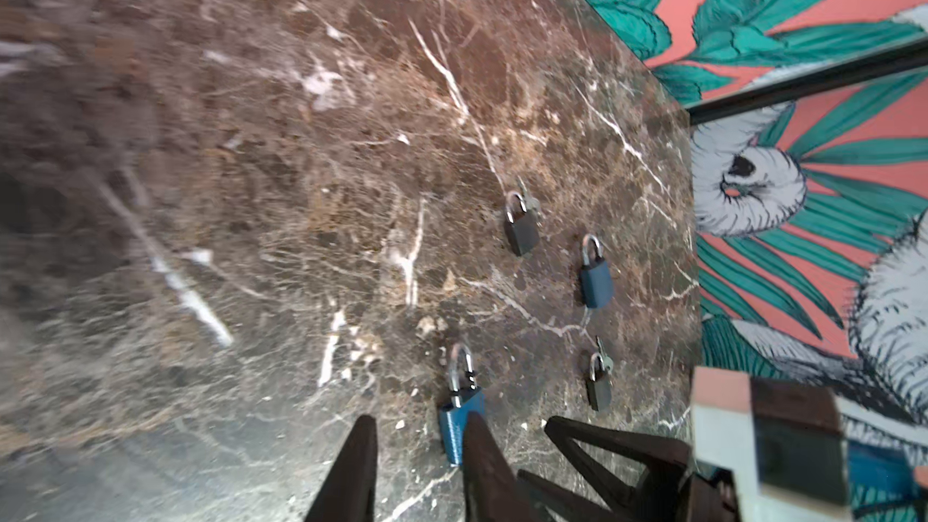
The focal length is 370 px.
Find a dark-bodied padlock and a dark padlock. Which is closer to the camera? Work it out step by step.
Dark-bodied padlock: at (466, 399), depth ~ 25.4 cm
Dark padlock: at (521, 229), depth ~ 31.3 cm
Depths: 25.4 < 31.3
Answer: dark-bodied padlock
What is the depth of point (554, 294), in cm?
35.5
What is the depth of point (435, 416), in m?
0.251
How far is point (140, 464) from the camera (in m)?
0.153
